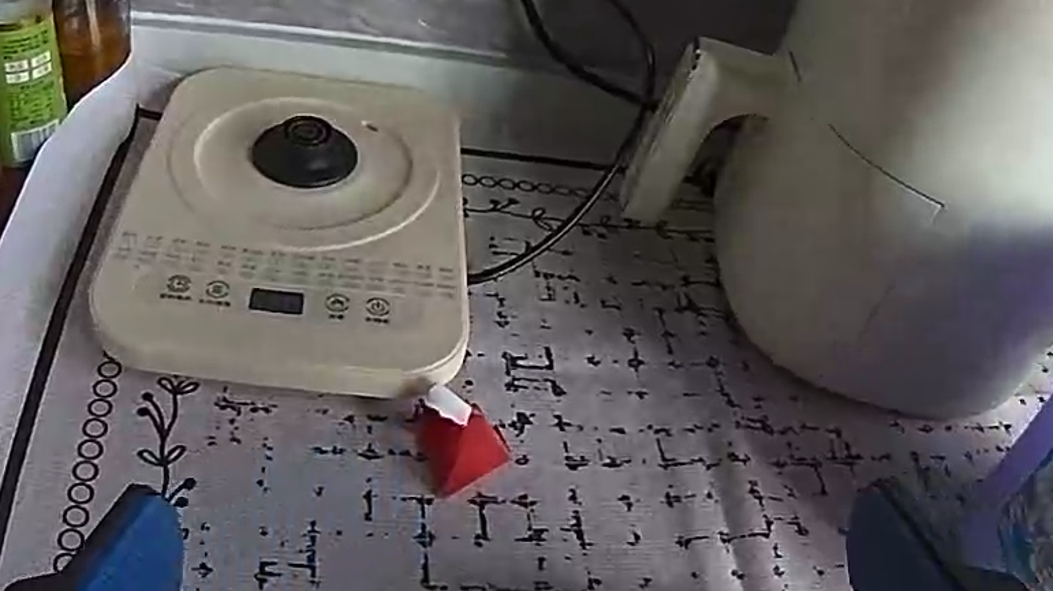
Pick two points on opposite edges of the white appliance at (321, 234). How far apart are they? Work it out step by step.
Real span ≈ 16.9 cm
Edge pixels: (118, 211), (463, 251)
Span in pixels = √((463 - 118)² + (251 - 211)²) = 347 px
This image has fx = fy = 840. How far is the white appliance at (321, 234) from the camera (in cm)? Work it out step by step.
Distance from the camera = focal length · real span / span in pixels = 840 · 16.9 / 347 = 40.9 cm
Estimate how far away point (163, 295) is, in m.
0.34
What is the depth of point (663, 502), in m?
0.35
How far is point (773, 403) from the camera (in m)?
0.41
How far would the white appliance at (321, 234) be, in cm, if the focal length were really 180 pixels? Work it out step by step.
Distance from the camera = focal length · real span / span in pixels = 180 · 16.9 / 347 = 8.8 cm
